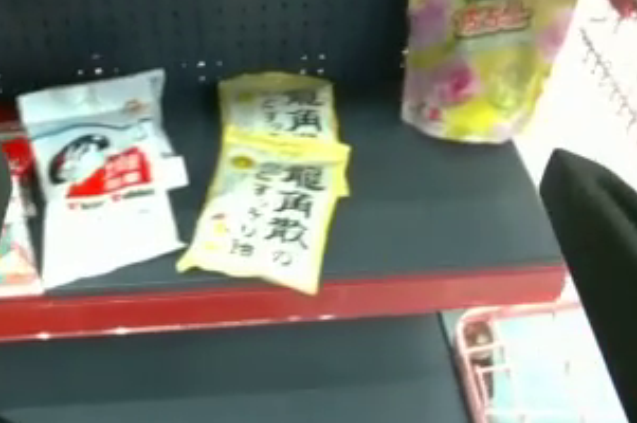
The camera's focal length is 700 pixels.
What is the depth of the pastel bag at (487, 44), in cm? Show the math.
Physical span ≈ 15.6 cm
Opposite edges: (407, 35), (558, 52)
Span in the image = √((558 - 407)² + (52 - 35)²) = 152 px
Depth = focal length × physical span / span in the image = 700 × 15.6 / 152 = 71.8 cm
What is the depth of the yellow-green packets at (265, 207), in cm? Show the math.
Physical span ≈ 12.4 cm
Opposite edges: (208, 197), (331, 219)
Span in the image = √((331 - 208)² + (219 - 197)²) = 125 px
Depth = focal length × physical span / span in the image = 700 × 12.4 / 125 = 69.4 cm
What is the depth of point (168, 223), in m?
0.69
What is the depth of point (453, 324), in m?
1.07
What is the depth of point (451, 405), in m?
1.00
